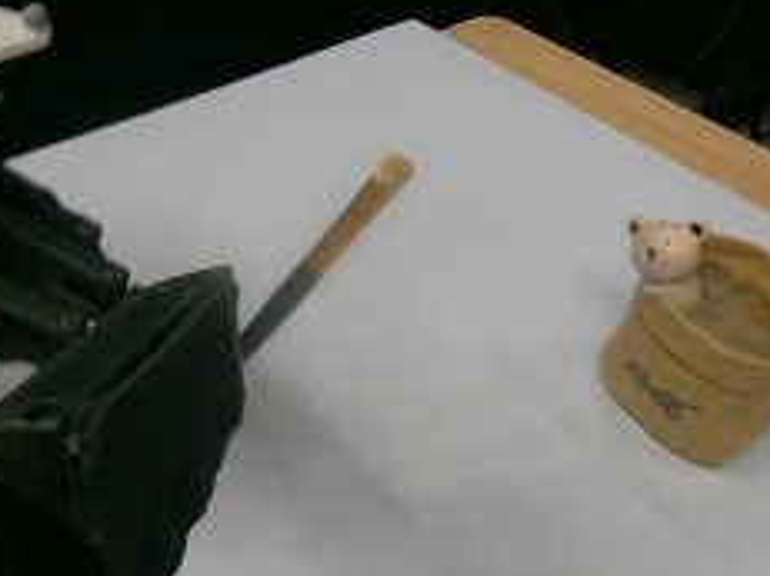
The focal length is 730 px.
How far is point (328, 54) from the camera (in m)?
0.592
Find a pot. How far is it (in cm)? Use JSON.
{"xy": [711, 354], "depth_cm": 28.3}
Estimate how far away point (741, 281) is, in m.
0.332
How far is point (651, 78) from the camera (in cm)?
180.2
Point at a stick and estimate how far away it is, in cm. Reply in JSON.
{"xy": [325, 244], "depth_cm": 20.6}
